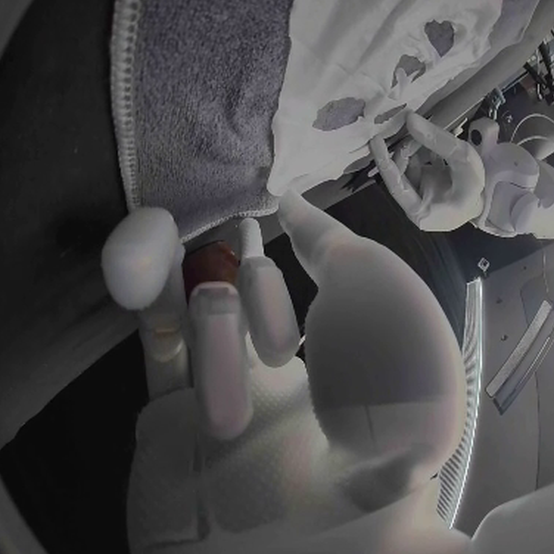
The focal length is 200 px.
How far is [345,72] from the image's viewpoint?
0.074m

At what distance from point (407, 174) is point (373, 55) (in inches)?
7.44

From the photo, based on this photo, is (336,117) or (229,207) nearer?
(336,117)

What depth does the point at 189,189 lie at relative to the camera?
9.2 centimetres

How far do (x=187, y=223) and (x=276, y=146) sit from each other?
2.62 inches

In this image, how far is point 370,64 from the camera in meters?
0.073

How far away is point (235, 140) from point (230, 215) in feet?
0.238

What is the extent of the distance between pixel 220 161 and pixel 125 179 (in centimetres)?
4.4

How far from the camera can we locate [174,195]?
88mm

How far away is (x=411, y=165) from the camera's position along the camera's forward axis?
7.99 inches

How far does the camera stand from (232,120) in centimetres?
7.0

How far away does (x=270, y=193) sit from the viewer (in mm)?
159

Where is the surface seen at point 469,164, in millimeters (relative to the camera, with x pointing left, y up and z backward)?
(-201, 96, -133)

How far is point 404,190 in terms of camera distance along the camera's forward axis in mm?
198

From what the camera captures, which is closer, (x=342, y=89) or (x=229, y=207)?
(x=342, y=89)

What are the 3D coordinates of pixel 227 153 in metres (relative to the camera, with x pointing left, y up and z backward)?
(0.024, 0.047, -0.087)

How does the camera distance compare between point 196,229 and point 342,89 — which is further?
point 196,229
